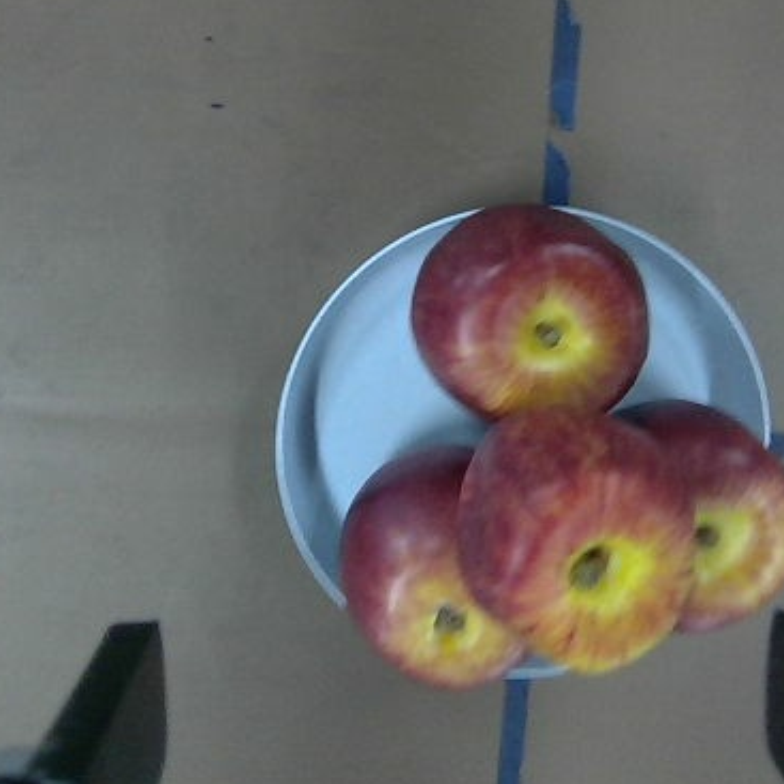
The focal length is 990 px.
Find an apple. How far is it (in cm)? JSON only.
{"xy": [526, 302], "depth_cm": 30.4}
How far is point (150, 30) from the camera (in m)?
0.359
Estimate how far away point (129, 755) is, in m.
0.128
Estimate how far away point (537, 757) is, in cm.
41.0
